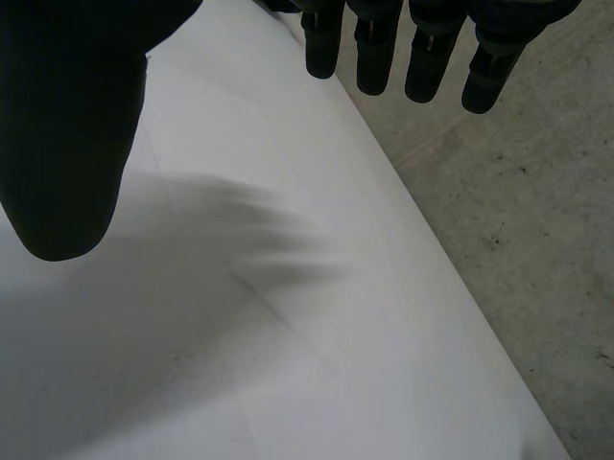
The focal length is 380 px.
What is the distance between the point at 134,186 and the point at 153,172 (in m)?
0.016

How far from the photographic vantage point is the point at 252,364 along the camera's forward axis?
0.551 ft

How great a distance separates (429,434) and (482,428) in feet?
0.357

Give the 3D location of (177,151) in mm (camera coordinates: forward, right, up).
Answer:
(212, -71, 42)

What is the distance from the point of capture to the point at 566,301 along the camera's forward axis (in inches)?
21.17

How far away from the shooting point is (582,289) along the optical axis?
0.528m

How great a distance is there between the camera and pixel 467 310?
532mm

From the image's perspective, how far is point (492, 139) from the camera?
0.610m

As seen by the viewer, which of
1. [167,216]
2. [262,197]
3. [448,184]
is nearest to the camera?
[167,216]

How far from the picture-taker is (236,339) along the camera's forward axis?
0.553ft

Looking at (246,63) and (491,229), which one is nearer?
(246,63)

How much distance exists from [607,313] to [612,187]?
0.572 feet

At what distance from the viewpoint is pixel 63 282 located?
127mm

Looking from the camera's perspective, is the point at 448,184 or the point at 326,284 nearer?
the point at 326,284

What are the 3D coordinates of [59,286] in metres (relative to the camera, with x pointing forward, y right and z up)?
(0.125, -0.081, -0.020)

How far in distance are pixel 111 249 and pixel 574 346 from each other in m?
0.617

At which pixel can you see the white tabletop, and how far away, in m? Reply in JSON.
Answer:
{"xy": [240, 335], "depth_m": 0.172}

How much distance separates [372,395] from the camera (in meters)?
0.224
